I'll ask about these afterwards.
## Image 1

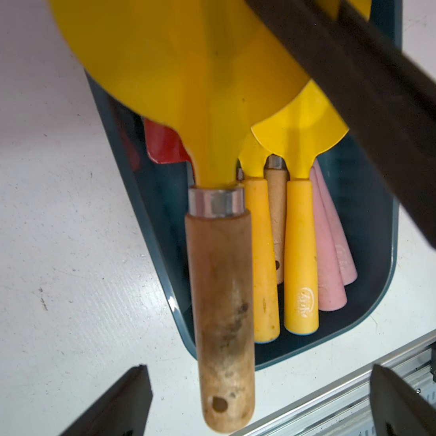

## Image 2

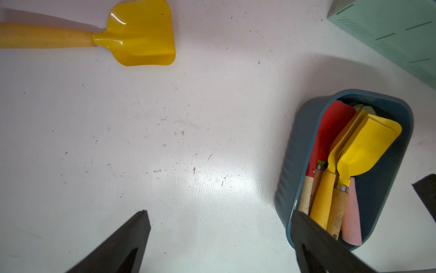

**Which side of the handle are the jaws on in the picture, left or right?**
Right

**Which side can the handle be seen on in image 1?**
Right

